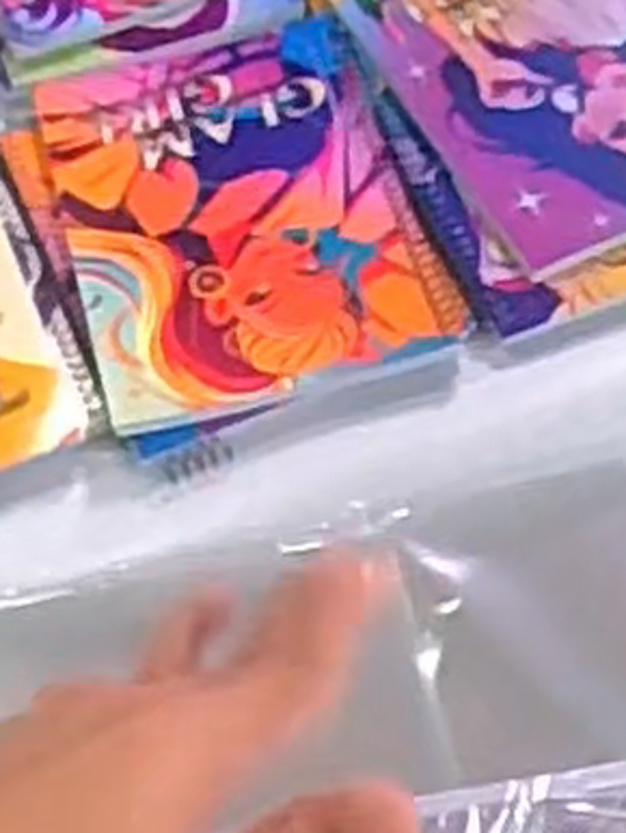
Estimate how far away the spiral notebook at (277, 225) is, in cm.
67.5
